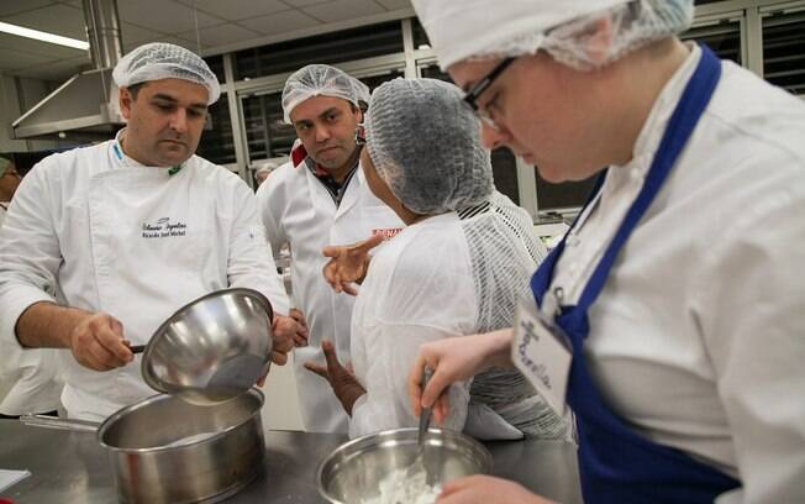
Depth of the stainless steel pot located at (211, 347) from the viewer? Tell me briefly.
I'd estimate 1.36 meters.
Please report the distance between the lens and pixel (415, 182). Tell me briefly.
It's 1.40 meters away.
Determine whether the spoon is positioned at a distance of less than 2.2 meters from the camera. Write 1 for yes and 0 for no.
1
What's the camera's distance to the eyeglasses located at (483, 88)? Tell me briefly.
Estimated at 0.98 meters.
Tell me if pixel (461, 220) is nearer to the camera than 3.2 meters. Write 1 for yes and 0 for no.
1
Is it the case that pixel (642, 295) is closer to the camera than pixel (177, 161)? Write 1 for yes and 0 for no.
1
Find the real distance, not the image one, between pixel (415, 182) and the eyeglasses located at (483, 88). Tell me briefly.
I'd say 0.44 meters.
